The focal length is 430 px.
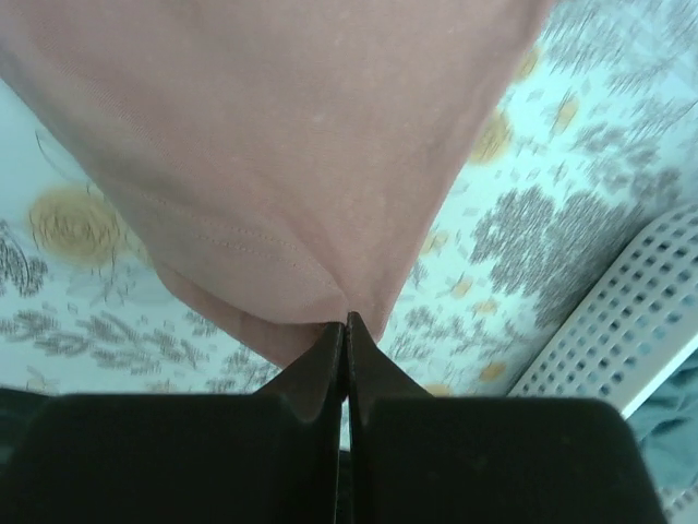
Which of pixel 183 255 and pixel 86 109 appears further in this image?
pixel 183 255

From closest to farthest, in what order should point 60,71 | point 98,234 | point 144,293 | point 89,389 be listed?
point 60,71 → point 98,234 → point 144,293 → point 89,389

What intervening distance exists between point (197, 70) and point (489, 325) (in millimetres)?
241

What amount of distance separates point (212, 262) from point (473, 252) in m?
0.155

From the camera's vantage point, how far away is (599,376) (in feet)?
0.881

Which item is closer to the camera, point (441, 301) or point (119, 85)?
point (119, 85)

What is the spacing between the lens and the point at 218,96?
18.6 centimetres

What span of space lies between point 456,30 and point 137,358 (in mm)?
240

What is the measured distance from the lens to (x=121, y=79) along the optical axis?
173mm

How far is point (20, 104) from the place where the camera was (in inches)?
6.66

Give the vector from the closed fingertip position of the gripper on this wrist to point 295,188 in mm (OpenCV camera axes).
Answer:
(-26, -58, 65)

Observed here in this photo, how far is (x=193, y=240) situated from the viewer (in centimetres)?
20.6

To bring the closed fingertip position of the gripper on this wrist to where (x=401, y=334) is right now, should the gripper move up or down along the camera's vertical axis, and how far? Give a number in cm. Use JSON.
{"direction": "down", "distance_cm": 2.6}

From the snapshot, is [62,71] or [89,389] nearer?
[62,71]

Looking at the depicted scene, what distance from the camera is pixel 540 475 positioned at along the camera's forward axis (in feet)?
0.099

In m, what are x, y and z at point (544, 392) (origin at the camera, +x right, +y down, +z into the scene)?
(0.141, 0.091, 0.308)

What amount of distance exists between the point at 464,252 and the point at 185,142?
0.552 feet

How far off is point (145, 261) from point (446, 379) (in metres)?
0.225

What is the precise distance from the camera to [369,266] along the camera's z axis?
24.0cm

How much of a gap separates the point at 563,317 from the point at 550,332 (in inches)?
0.60

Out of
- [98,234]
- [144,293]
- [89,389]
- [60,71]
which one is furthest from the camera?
[89,389]

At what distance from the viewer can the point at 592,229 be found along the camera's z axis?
0.282 m

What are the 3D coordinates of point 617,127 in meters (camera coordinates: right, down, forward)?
(0.156, -0.081, 0.246)

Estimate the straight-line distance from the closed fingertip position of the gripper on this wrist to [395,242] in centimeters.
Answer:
10.0

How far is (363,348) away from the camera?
107 millimetres

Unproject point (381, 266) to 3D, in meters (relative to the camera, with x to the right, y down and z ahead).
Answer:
(0.018, 0.000, 0.243)

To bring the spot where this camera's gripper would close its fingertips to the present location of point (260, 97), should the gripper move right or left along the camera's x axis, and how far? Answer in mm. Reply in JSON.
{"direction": "left", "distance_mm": 38}
